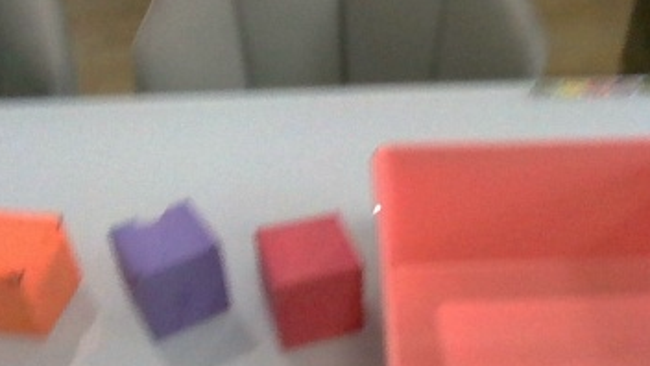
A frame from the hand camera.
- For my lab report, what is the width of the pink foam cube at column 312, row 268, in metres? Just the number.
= 0.062
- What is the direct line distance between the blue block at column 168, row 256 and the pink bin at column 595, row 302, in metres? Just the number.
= 0.298
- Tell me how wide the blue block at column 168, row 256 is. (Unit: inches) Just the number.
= 2.5
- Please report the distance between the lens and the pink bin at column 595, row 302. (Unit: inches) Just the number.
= 20.6
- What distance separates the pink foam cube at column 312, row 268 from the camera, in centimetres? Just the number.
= 46.9
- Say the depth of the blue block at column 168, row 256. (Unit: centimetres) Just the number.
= 48.2
